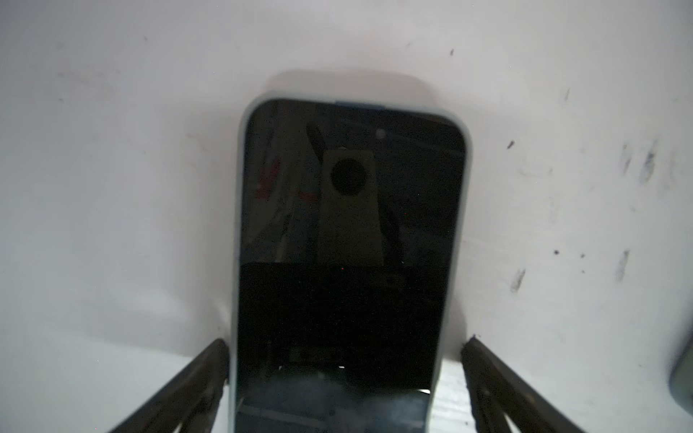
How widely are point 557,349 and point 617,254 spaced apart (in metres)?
0.04

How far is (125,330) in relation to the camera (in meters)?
0.09

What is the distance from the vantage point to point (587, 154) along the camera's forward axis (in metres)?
0.09

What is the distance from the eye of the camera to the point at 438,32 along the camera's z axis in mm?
79

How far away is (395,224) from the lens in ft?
0.27

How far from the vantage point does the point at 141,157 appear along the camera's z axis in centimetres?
8.4

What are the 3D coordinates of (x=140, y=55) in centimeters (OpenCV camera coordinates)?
(-6.7, -4.8, 8.0)

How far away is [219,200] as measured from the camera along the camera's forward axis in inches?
3.43

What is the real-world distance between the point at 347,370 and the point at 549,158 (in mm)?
99

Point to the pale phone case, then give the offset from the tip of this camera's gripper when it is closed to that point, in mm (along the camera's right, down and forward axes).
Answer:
[240,224], offset (-34, -47, -13)

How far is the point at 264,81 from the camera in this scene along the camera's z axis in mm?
82

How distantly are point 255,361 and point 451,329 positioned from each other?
7.3 cm

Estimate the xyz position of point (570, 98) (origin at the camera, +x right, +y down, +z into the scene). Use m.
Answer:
(0.076, -0.036, 0.082)

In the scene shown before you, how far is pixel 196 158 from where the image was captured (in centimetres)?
8.5

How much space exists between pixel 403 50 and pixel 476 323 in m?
0.10
